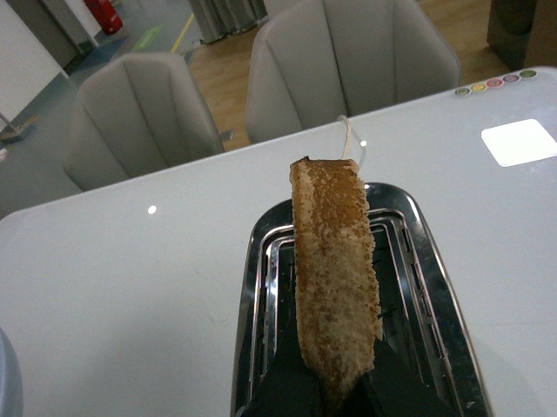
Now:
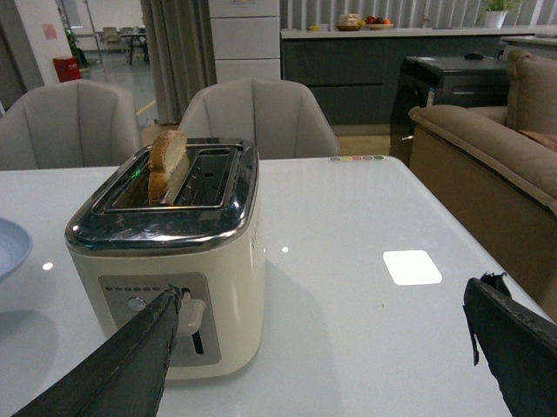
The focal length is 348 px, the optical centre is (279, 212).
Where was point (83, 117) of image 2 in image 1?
[142, 100]
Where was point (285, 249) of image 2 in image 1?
hidden
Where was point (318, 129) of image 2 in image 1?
[426, 45]
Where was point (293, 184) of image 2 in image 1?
[417, 152]
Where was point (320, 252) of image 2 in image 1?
[493, 276]
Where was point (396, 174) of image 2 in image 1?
out of view
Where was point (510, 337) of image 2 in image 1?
on the gripper
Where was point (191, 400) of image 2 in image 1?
out of view
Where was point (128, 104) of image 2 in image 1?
[184, 72]
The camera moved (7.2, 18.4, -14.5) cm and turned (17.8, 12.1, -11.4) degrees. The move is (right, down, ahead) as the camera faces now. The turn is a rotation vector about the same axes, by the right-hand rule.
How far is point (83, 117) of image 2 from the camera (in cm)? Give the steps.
Same point in image 1: (142, 100)
Lens distortion: small
With the camera's turn undone = (142, 100) rotated by (-17.8, -12.1, 11.4) degrees = (77, 173)
Shift in y = 173 - 117 = 56 px
Pixels from centre = 173 - 212 = -39 px
Depth = (focal length * move down - pixels from centre * move ahead) / shift = (348 * 18.4 - (-39) * (-14.5)) / 56 = (6403.2 - 565.5) / 56 = 5837.7 / 56 = 104.2 cm
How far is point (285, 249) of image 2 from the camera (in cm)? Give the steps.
Same point in image 1: hidden, so can't triangulate
Depth ≈ 56.2 cm
